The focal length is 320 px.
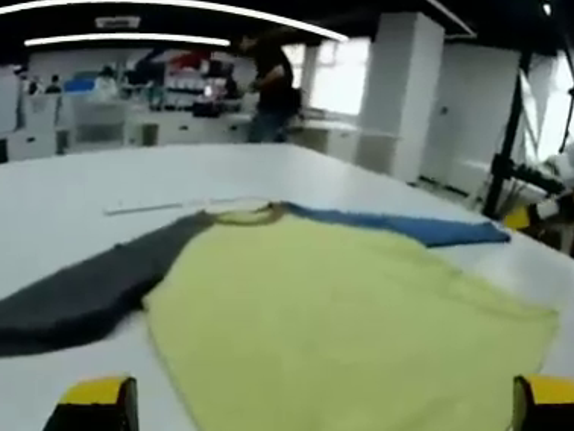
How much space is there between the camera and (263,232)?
417 mm

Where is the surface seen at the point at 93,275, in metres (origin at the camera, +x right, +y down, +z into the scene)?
(-0.197, 0.055, 0.280)

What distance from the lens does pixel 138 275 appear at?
28.9 cm

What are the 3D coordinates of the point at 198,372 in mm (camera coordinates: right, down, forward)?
(-62, 103, 193)

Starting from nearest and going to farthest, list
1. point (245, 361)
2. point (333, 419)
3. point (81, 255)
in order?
point (333, 419) < point (245, 361) < point (81, 255)

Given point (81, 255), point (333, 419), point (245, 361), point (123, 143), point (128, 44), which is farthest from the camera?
point (128, 44)

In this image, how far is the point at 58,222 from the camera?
0.393 metres

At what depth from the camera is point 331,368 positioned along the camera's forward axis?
207mm

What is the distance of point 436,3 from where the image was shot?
317.3cm

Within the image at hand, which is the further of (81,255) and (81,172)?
(81,172)

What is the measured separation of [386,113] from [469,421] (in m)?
4.550

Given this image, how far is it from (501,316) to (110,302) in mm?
385

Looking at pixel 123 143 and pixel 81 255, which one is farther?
pixel 123 143

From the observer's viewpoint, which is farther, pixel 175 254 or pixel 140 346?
pixel 175 254

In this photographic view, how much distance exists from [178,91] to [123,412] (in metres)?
6.128

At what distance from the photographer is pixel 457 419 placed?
0.159 m

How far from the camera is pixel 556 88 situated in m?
3.051

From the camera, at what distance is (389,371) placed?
0.206 m

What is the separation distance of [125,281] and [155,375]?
4.64 inches

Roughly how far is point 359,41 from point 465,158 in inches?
103.90

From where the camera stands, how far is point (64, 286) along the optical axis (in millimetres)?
254

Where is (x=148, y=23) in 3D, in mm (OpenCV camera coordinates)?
(-2514, -3395, 4561)

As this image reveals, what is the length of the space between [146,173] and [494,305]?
681 millimetres
